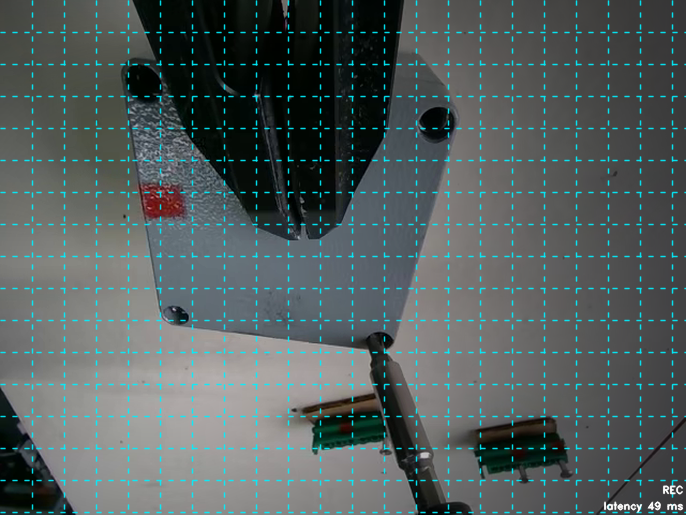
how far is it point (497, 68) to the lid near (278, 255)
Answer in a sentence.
Between point (497, 68) and the lid near (278, 255), the distance is 0.091 m.
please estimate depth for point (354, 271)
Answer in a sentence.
In this image, the depth of point (354, 271) is roughly 0.111 m.
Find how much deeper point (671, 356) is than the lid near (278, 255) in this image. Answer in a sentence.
Point (671, 356) is more remote from the camera than the lid near (278, 255) by 0.091 m.
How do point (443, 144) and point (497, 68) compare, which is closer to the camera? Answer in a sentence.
From the camera's viewpoint, the closer of point (443, 144) and point (497, 68) is point (443, 144).
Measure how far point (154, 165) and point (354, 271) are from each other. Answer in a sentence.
Measured point to point, point (154, 165) and point (354, 271) are 0.055 m apart.
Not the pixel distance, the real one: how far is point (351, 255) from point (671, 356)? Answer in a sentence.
The estimated distance from point (671, 356) to point (351, 255) is 0.188 m.
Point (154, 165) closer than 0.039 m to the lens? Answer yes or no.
No
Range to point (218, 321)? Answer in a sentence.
Relative to the camera, point (218, 321) sits at a depth of 0.127 m.
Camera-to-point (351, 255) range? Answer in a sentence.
By my estimate, point (351, 255) is 0.109 m from the camera.
